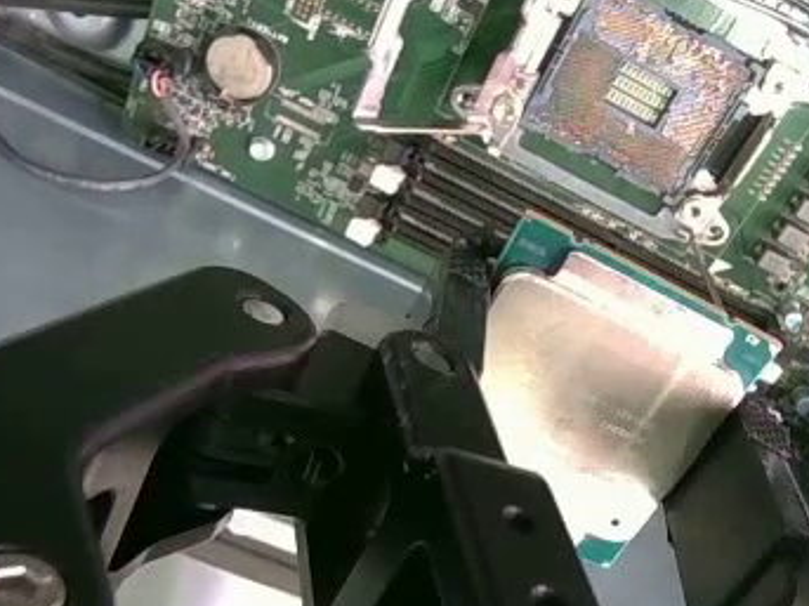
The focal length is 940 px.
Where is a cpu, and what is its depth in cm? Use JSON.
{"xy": [612, 387], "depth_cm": 14.9}
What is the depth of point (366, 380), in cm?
11.3
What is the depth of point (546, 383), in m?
0.15
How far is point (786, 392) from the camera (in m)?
0.35
